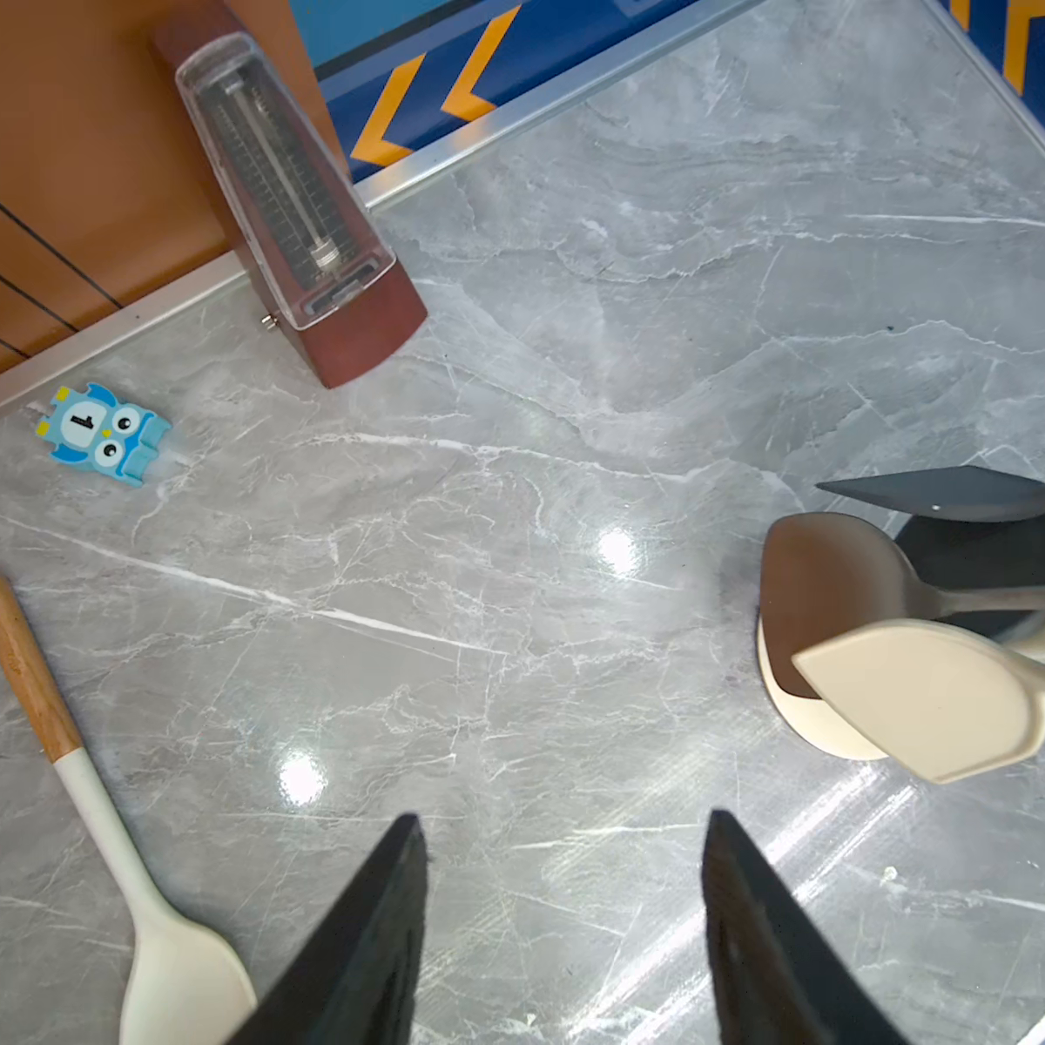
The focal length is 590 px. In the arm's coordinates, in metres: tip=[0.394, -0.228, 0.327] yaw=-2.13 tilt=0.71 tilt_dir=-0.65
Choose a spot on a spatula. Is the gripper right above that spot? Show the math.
Spatula: pixel (188, 999)
Going straight down, the gripper lands at: (534, 709)
Offset right in the picture ≈ -0.206 m
Offset up in the picture ≈ -0.154 m
Picture right, in the arm's axes = (cos(yaw), sin(yaw)) = (cos(-2.13), sin(-2.13)) = (-0.531, -0.848)
Picture up, in the arm's axes = (-sin(yaw), cos(yaw)) = (0.848, -0.531)
Move = offset right × picture right + offset up × picture up = -0.206 × (-0.531, -0.848) + (-0.154) × (0.848, -0.531) = (-0.021, 0.256) m
Target = tip + move = (0.394, -0.228) + (-0.021, 0.256) = (0.373, 0.028) m
Length of the move = √((-0.021)² + 0.256²) = 0.257 m
Lined up (within 0.02 m)? 0.257 ≥ 0.02, so no
